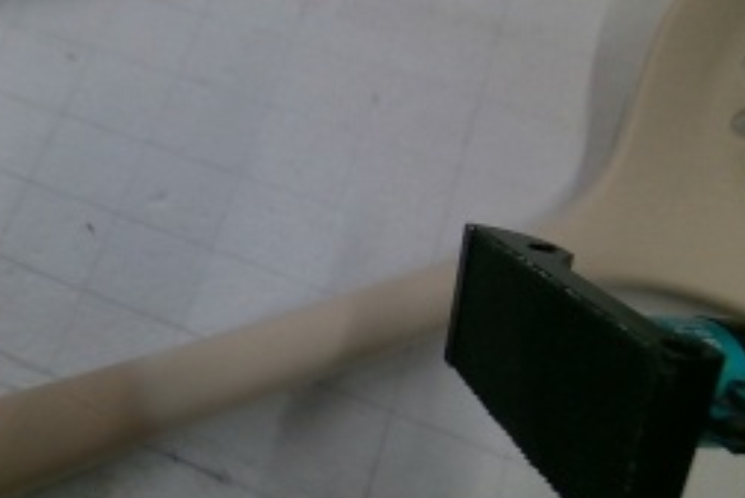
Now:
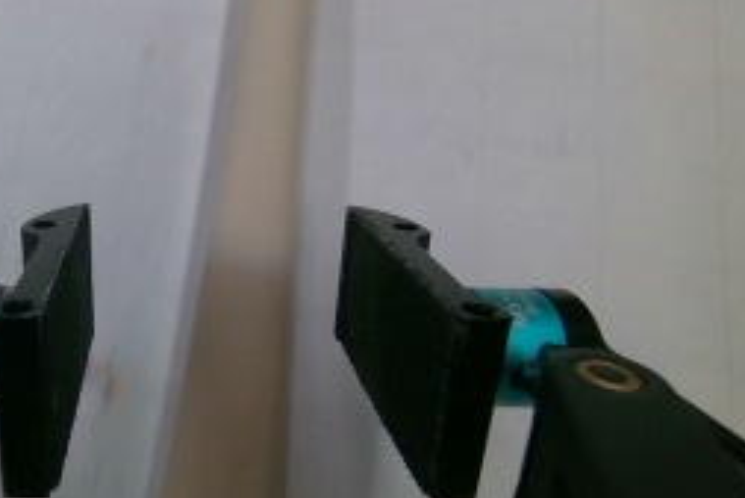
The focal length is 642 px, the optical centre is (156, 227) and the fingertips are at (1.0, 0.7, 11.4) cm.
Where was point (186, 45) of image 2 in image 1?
[411, 99]
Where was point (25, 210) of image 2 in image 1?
[241, 210]
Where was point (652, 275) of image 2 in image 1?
out of view
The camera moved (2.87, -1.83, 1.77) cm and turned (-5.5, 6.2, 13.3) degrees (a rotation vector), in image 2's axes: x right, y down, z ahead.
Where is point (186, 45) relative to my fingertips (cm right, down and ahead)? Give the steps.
Same point in image 1: (411, 99)
Lens distortion: small
Corrected for the turn = (411, 99) rotated by (5.5, -6.2, -13.3) degrees = (297, -8)
Disparity in x = 297 - 186 = 111 px
Pixels from centre = 297 - 156 = 141 px
Depth = (focal length * move right - pixels from centre * move ahead) / disparity = (642 * 2.87 - 141 * 1.77) / 111 = (1842.54 - 249.57) / 111 = 1592.97 / 111 = 14.4 cm
Right of the camera = (x - centre x) * depth / focal length = (186 - 156) * 14.4 / 642 = 0.7 cm
Down from the camera = (y - centre y) * depth / focal length = (45 - 227) * 14.4 / 642 = -4.1 cm
From the fingertips = (right, down, depth) - fingertips = (0.7, -4.1, 14.4) - (1.0, 0.7, 11.4) = (-0.3, -4.8, 3.0) cm
Between the fingers? no
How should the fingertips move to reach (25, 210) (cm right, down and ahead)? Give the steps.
Same point in image 1: (241, 210)
Lens distortion: small
Corrected for the turn = (241, 210) rotated by (5.5, -6.2, -13.3) degrees = (159, 138)
Disparity in x = 159 - 25 = 134 px
Pixels from centre = 159 - 156 = 3 px
Depth = (focal length * move right - pixels from centre * move ahead) / disparity = (642 * 2.87 - 3 * 1.77) / 134 = (1842.54 - 5.31) / 134 = 1837.23 / 134 = 13.7 cm
Right of the camera = (x - centre x) * depth / focal length = (25 - 156) * 13.7 / 642 = -2.8 cm
Down from the camera = (y - centre y) * depth / focal length = (210 - 227) * 13.7 / 642 = -0.4 cm
From the fingertips = (right, down, depth) - fingertips = (-2.8, -0.4, 13.7) - (1.0, 0.7, 11.4) = (-3.8, -1.1, 2.3) cm
Between the fingers? no
